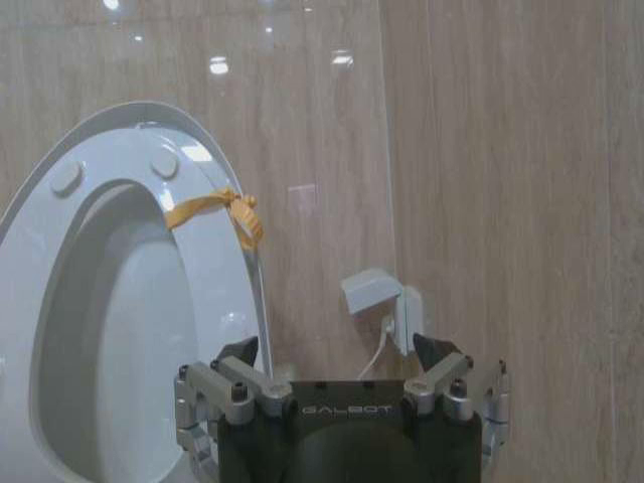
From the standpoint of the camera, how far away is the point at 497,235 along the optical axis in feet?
1.420

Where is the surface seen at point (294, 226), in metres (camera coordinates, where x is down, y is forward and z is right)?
(-0.032, 0.741, -0.071)

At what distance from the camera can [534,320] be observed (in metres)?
0.373

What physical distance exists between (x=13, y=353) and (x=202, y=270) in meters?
0.231

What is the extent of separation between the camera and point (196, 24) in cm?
73.2

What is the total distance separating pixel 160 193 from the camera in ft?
1.415

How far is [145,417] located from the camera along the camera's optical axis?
1.515 ft

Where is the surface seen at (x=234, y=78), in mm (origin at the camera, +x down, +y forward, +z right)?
(-285, 740, -207)

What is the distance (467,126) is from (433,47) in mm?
161

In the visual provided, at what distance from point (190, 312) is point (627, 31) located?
52.8cm

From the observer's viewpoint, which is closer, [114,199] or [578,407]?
[578,407]

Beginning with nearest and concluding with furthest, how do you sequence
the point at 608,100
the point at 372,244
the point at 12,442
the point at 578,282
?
the point at 608,100 → the point at 578,282 → the point at 12,442 → the point at 372,244

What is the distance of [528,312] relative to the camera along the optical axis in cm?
38.3

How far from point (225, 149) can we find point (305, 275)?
0.280 metres

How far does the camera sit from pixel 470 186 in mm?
492

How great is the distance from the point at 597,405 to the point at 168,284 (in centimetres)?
52.3

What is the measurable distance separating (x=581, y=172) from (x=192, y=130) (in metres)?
0.492

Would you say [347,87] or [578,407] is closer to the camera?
[578,407]

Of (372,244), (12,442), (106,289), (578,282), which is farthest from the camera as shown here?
(372,244)

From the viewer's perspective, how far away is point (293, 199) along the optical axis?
0.743 meters

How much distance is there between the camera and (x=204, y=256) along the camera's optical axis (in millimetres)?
413

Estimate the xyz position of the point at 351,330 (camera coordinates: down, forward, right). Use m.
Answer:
(0.145, 0.742, 0.059)

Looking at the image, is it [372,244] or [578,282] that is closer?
[578,282]
